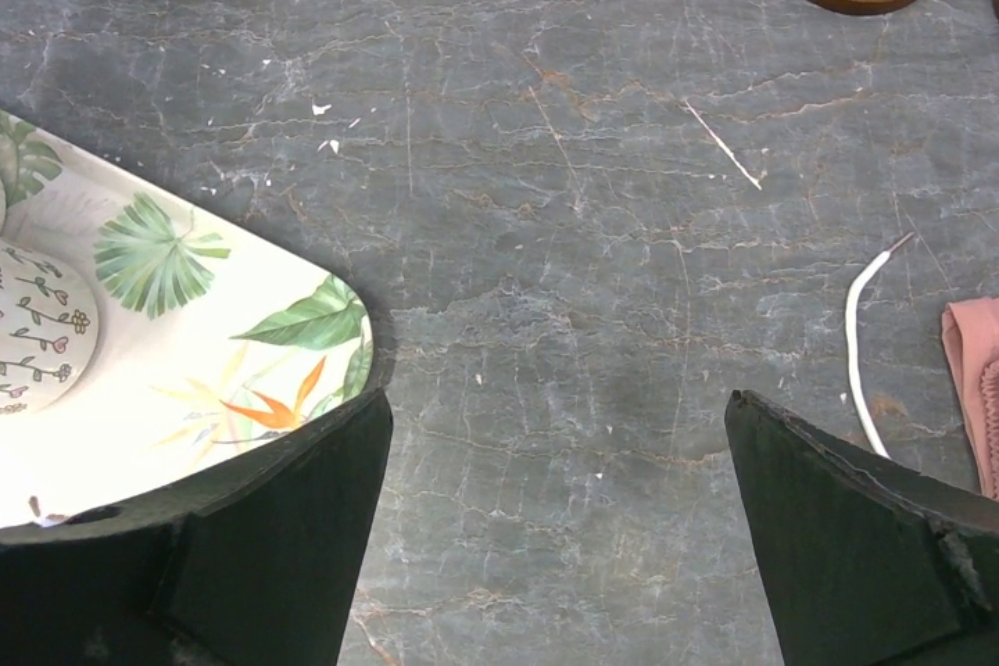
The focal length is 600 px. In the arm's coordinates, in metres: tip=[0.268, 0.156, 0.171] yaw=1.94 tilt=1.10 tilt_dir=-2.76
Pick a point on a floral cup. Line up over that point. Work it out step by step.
Floral cup: pixel (36, 301)
Going straight down, the gripper lands at: (564, 434)
Offset right in the image ≈ -0.241 m
Offset up in the image ≈ 0.056 m
Image right, in the arm's axes = (cos(yaw), sin(yaw)) = (cos(1.94), sin(1.94)) = (-0.361, 0.933)
Image up, in the arm's axes = (-sin(yaw), cos(yaw)) = (-0.933, -0.361)
Move = offset right * image right + offset up * image up = -0.241 * (-0.361, 0.933) + 0.056 * (-0.933, -0.361) = (0.035, -0.245) m
Target = tip + move = (0.268, 0.156) + (0.035, -0.245) = (0.303, -0.089) m
Distance to move = sqrt(0.035^2 + (-0.245)^2) = 0.247 m
Lined up before the move (within 0.02 m)? 0.247 >= 0.02, so no
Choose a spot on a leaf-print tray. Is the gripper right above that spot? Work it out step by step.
Leaf-print tray: pixel (236, 346)
Going straight down, the gripper lands at: (564, 434)
Offset right in the image ≈ -0.174 m
Offset up in the image ≈ 0.045 m
Image right, in the arm's axes = (cos(yaw), sin(yaw)) = (cos(1.94), sin(1.94)) = (-0.361, 0.933)
Image up, in the arm's axes = (-sin(yaw), cos(yaw)) = (-0.933, -0.361)
Move = offset right * image right + offset up * image up = -0.174 * (-0.361, 0.933) + 0.045 * (-0.933, -0.361) = (0.021, -0.179) m
Target = tip + move = (0.268, 0.156) + (0.021, -0.179) = (0.289, -0.023) m
Distance to move = sqrt(0.021^2 + (-0.179)^2) = 0.180 m
Lined up (within 0.02 m)? 0.180 >= 0.02, so no
